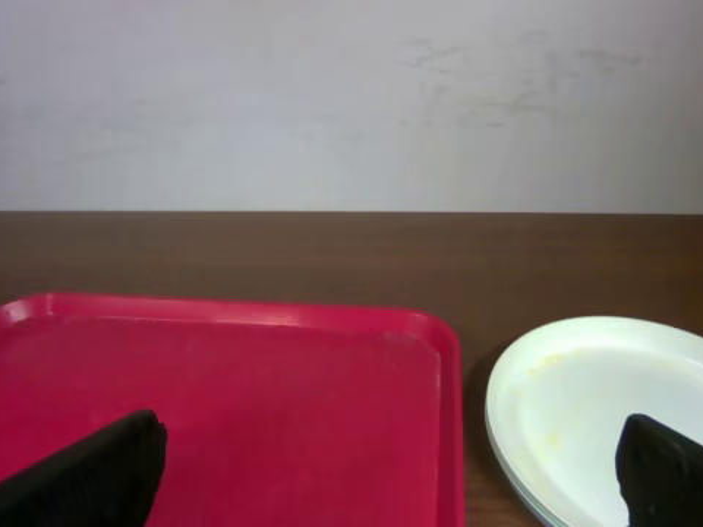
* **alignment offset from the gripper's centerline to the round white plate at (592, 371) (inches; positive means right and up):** +5.7, -5.5
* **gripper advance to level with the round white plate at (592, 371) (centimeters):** 20.5
